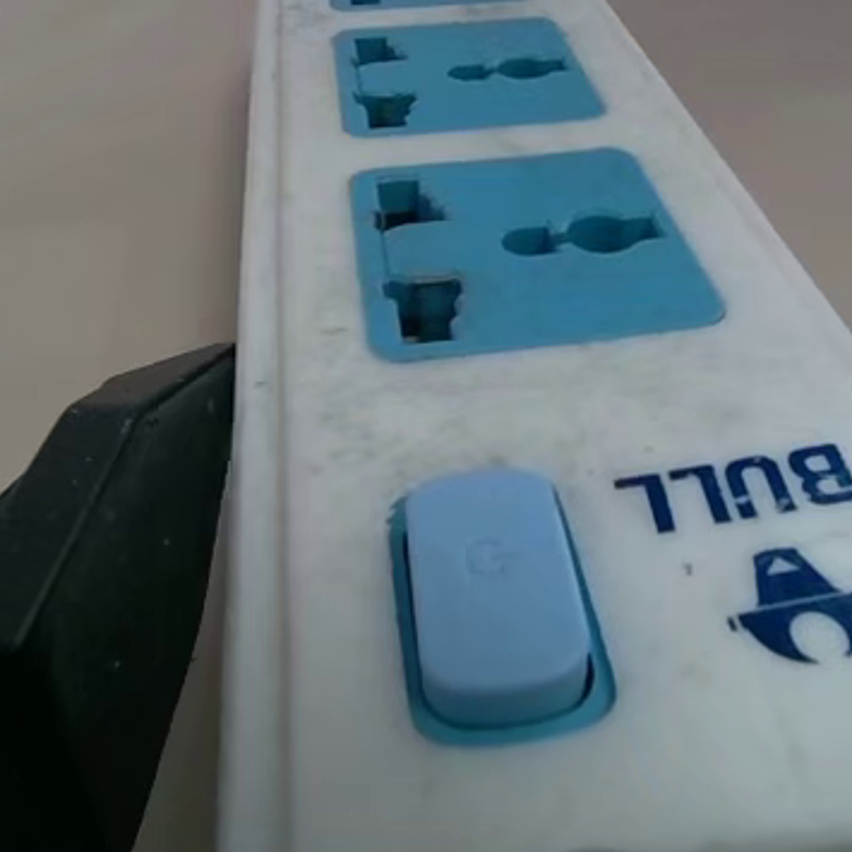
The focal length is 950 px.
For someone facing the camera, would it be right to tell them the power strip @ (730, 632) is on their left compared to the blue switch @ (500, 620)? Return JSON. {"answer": "yes"}
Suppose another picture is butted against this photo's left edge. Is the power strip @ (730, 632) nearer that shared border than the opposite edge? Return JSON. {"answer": "no"}
